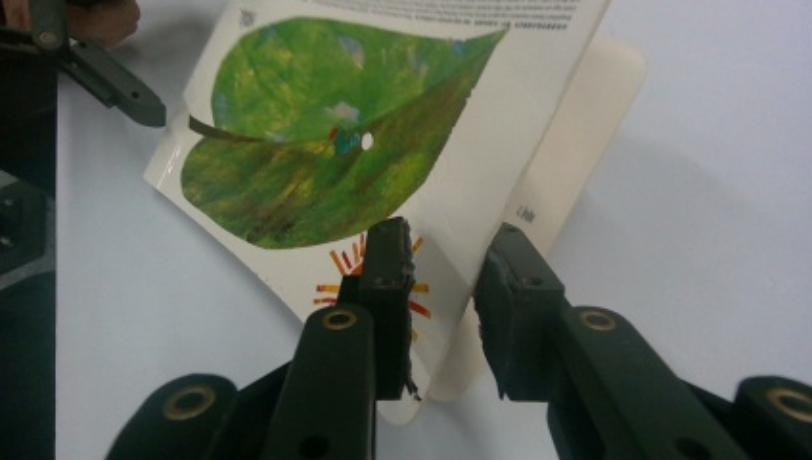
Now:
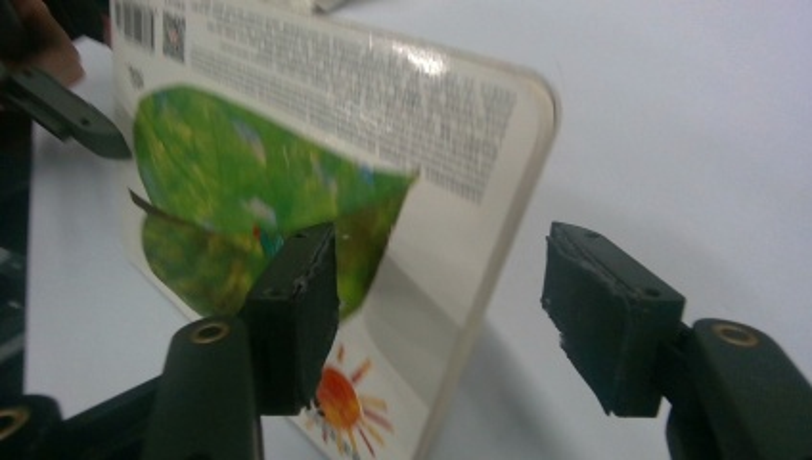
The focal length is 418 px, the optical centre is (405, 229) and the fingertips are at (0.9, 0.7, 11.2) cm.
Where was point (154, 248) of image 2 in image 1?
[198, 171]
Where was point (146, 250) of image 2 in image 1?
[185, 174]
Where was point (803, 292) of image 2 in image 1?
out of view
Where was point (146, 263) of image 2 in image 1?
[179, 188]
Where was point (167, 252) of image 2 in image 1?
[216, 172]
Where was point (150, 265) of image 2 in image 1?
[184, 190]
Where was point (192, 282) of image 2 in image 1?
[237, 199]
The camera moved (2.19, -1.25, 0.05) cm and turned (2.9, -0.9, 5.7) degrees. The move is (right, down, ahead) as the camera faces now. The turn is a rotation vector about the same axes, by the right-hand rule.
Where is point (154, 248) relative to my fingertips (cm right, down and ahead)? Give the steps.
Same point in image 1: (198, 171)
Lens distortion: small
Without the rotation = (198, 171) rotated by (-2.9, 0.9, -5.7) degrees = (203, 213)
Parallax in x = 203 - 154 = 49 px
Pixels from centre = 203 - 405 = -202 px
Depth = (focal length · move right - pixels from centre · move ahead) / parallax = (418 · 2.19 - (-202) · 0.05) / 49 = (915.42 - (-10.1)) / 49 = 925.52 / 49 = 18.9 cm
Right of the camera ≈ -11.5 cm
Down from the camera ≈ 0.9 cm
Offset = (right, down, depth) - fingertips = (-11.5, 0.9, 18.9) - (0.9, 0.7, 11.2) = (-12.4, 0.2, 7.7) cm
Between the fingers? no
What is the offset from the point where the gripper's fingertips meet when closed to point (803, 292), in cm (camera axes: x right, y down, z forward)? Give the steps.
Same point in image 1: out of view, so can't triangulate
Estimated depth ≈ 13.6 cm
Right of the camera ≈ 13.1 cm
Down from the camera ≈ 2.1 cm
Offset = (right, down, depth) - fingertips = (13.1, 2.1, 13.6) - (0.9, 0.7, 11.2) = (12.2, 1.4, 2.4) cm
Between the fingers? no
